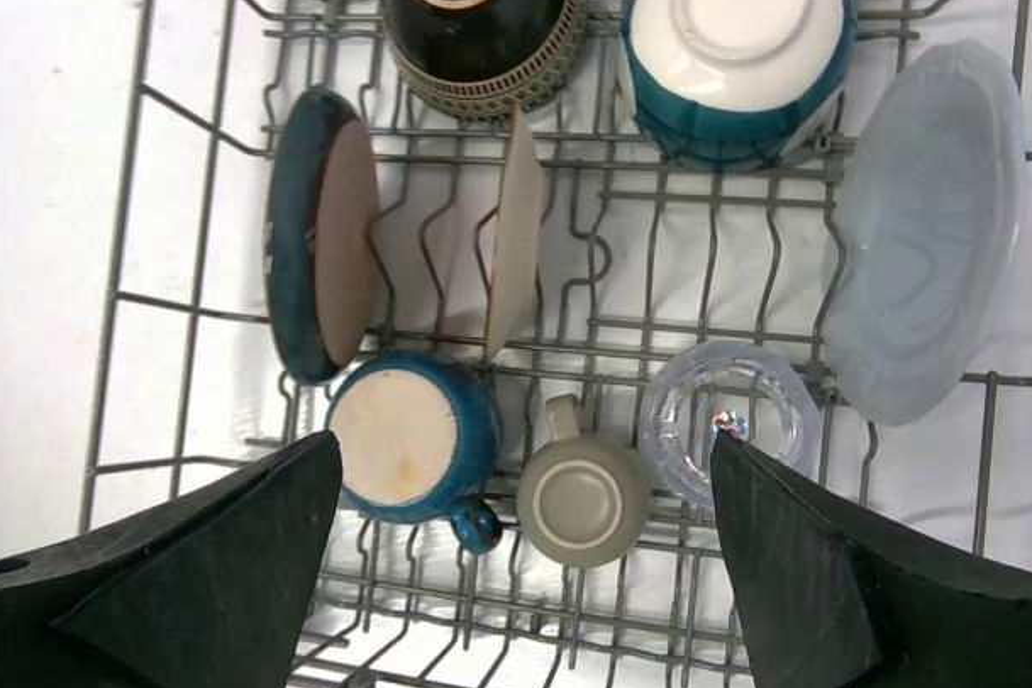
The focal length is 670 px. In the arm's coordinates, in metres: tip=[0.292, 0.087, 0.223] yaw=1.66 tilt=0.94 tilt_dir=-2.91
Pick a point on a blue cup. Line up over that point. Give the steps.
Blue cup: pixel (414, 421)
Spot straight below the gripper: (614, 424)
Gap right in the image ≈ -0.083 m
Gap up in the image ≈ 0.001 m
Image right, in the arm's axes = (cos(yaw), sin(yaw)) = (cos(1.66), sin(1.66)) = (-0.089, 0.996)
Image up, in the arm's axes = (-sin(yaw), cos(yaw)) = (-0.996, -0.089)
Move = gap right * image right + gap up * image up = -0.083 * (-0.089, 0.996) + 0.001 * (-0.996, -0.089) = (0.006, -0.083) m
New position = tip + move = (0.292, 0.087) + (0.006, -0.083) = (0.298, 0.004) m
Length of the move = sqrt(0.006^2 + (-0.083)^2) = 0.083 m
Lined up before moving (within 0.02 m)? 0.083 >= 0.02, so no
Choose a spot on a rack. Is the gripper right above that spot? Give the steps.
Rack: pixel (612, 666)
Spot straight below the gripper: (614, 424)
Gap right in the image ≈ 0.000 m
Gap up in the image ≈ -0.126 m
Image right, in the arm's axes = (cos(yaw), sin(yaw)) = (cos(1.66), sin(1.66)) = (-0.089, 0.996)
Image up, in the arm's axes = (-sin(yaw), cos(yaw)) = (-0.996, -0.089)
Move = gap right * image right + gap up * image up = 0.000 * (-0.089, 0.996) + (-0.126) * (-0.996, -0.089) = (0.125, 0.011) m
New position = tip + move = (0.292, 0.087) + (0.125, 0.011) = (0.417, 0.098) m
Length of the move = sqrt(0.125^2 + 0.011^2) = 0.125 m
Lined up (within 0.02 m)? 0.125 >= 0.02, so no
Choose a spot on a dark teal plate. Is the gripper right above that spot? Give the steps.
Dark teal plate: pixel (322, 112)
Spot straight below the gripper: (614, 424)
Gap right in the image ≈ -0.109 m
Gap up in the image ≈ 0.130 m
Image right, in the arm's axes = (cos(yaw), sin(yaw)) = (cos(1.66), sin(1.66)) = (-0.089, 0.996)
Image up, in the arm's axes = (-sin(yaw), cos(yaw)) = (-0.996, -0.089)
Move = gap right * image right + gap up * image up = -0.109 * (-0.089, 0.996) + 0.130 * (-0.996, -0.089) = (-0.120, -0.120) m
New position = tip + move = (0.292, 0.087) + (-0.120, -0.120) = (0.172, -0.033) m
Length of the move = sqrt((-0.120)^2 + (-0.120)^2) = 0.170 m
Lined up (within 0.02 m)? 0.170 >= 0.02, so no
